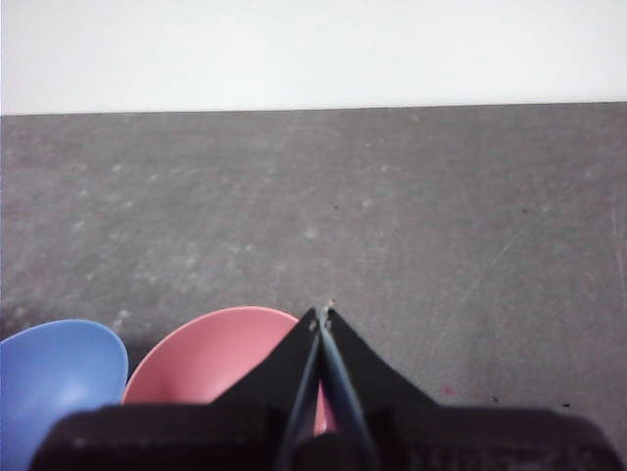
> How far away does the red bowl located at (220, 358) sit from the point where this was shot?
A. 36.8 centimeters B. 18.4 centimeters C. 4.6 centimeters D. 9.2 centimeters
A.
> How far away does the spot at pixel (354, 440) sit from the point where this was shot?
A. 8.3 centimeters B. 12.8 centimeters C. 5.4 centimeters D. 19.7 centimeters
A.
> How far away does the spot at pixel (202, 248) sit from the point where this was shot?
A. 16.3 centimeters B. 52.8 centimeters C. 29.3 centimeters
B.
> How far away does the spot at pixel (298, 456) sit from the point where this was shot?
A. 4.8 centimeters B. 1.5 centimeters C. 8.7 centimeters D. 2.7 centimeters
C.
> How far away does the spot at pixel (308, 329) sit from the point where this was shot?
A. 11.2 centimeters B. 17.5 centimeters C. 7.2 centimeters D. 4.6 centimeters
A.
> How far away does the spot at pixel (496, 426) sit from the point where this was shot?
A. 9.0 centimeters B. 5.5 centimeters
B.
